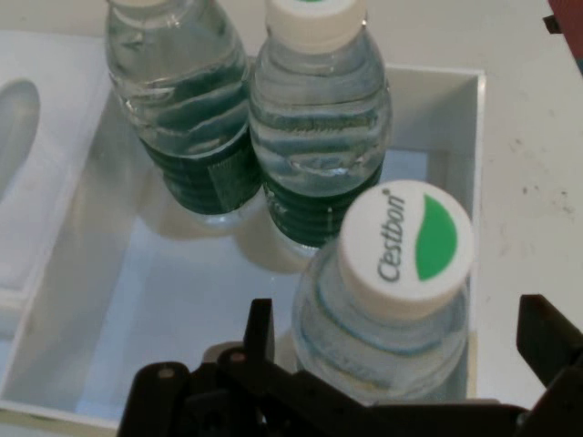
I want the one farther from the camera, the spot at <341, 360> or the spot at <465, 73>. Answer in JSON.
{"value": "spot at <465, 73>"}
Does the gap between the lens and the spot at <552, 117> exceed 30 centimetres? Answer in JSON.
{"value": true}
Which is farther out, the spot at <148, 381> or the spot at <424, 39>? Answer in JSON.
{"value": "spot at <424, 39>"}
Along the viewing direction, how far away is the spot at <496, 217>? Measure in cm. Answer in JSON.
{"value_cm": 33.7}
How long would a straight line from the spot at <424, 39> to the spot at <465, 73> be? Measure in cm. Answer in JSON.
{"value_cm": 12.3}
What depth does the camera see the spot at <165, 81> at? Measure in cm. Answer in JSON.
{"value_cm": 21.8}
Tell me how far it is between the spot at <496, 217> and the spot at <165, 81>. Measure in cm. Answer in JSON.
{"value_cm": 21.8}
